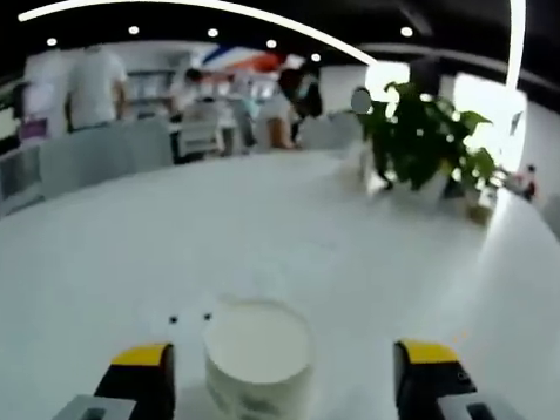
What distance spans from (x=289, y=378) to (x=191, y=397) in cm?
10.5

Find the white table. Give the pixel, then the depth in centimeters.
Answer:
(112,268), 25.9 centimeters

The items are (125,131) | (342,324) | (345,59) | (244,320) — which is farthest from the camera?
(345,59)

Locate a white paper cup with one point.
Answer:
(255,364)

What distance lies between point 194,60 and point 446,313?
5.249 metres

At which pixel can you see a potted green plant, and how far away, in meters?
(419, 153), 0.469 meters

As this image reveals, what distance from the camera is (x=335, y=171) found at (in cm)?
79.9

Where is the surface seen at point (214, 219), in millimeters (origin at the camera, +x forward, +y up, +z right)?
(405, -15, -109)

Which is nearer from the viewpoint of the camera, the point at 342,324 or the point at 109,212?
the point at 342,324

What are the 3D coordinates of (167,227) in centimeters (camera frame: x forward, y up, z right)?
(36.9, -2.4, -17.9)

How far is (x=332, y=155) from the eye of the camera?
111.0 cm

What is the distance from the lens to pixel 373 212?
0.488m

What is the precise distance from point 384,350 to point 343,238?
0.208 meters

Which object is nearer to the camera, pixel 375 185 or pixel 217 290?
pixel 217 290

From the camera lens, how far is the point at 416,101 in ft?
1.461

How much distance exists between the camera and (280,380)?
3.20 inches

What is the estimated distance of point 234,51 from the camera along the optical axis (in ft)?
14.634

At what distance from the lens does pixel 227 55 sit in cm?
442.3

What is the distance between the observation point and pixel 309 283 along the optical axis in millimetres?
269

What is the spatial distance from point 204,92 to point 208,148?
2560 millimetres
